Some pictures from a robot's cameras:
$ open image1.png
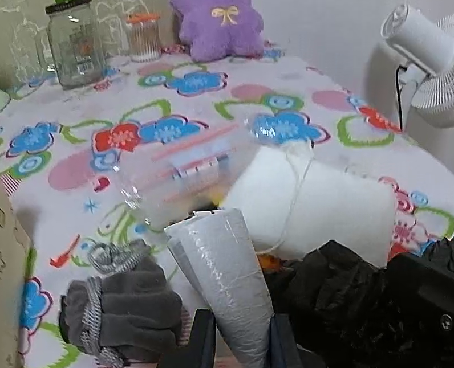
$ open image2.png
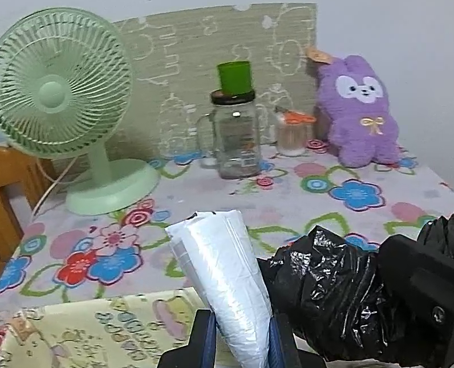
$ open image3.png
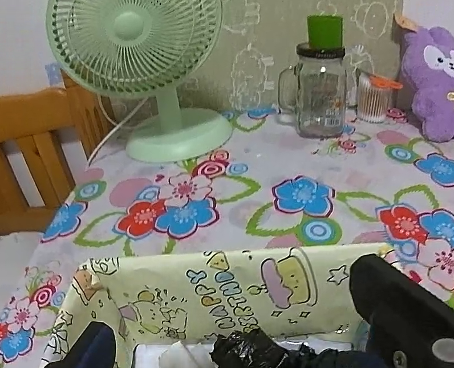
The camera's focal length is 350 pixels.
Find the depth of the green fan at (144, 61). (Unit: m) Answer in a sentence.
The camera is 0.396 m from the green fan at (144, 61).

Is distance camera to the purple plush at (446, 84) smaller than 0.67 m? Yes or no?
Yes.

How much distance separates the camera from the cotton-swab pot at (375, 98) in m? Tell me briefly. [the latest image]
0.549 m from the camera.

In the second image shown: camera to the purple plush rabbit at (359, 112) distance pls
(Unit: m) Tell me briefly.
Roughly 0.572 m from the viewpoint.

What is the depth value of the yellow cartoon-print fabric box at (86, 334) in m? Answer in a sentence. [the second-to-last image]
Its depth is about 0.232 m.

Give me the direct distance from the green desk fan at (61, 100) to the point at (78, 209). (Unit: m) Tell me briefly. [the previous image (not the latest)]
About 0.206 m apart.

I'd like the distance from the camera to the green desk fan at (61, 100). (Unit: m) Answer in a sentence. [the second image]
The depth is 0.405 m.

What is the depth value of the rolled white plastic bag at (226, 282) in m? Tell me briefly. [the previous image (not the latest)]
About 0.115 m.

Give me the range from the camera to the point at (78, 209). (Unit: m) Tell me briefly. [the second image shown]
Approximately 0.543 m.

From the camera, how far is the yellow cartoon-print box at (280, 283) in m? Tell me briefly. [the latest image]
Roughly 0.204 m.

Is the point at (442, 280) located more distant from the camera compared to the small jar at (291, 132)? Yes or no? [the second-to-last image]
No.

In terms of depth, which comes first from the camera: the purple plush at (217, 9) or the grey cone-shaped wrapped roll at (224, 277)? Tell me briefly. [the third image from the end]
The grey cone-shaped wrapped roll, it seems.

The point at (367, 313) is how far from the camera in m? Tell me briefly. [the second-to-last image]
Close to 0.106 m.

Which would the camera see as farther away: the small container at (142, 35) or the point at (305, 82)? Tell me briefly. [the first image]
Probably the small container at (142, 35).

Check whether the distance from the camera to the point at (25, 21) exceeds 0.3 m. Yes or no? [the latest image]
Yes.

